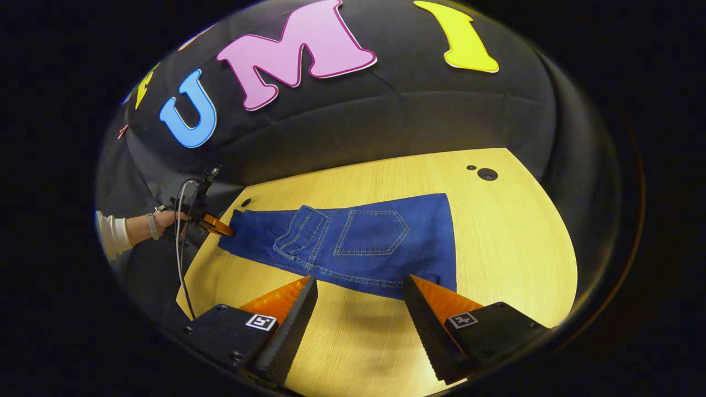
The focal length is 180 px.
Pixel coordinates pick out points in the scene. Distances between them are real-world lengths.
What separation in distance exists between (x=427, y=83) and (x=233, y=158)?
26.89 inches

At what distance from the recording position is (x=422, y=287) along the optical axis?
0.115 metres

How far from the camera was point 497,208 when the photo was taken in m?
0.281

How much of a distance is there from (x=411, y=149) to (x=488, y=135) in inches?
10.46

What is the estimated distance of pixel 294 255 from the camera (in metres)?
0.343

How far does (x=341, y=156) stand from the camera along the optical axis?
1.734 feet

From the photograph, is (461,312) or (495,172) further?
(495,172)

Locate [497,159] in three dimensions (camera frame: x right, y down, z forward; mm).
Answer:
(425, -147, 378)

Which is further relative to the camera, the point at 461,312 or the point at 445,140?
the point at 445,140

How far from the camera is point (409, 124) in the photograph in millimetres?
411

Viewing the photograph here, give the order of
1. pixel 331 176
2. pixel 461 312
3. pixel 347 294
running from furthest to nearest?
pixel 331 176, pixel 347 294, pixel 461 312

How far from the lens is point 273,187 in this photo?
63.1 centimetres

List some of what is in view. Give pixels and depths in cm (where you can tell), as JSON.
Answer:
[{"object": "jeans", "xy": [353, 242], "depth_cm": 33.2}, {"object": "sleeve", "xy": [113, 235]}, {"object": "desk", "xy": [513, 242]}]

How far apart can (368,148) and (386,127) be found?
0.097 meters

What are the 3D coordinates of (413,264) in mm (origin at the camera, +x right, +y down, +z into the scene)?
(97, 113, 258)

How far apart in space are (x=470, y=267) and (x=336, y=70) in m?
0.523

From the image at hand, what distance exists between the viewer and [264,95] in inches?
13.26

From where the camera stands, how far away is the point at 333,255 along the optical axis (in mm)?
323
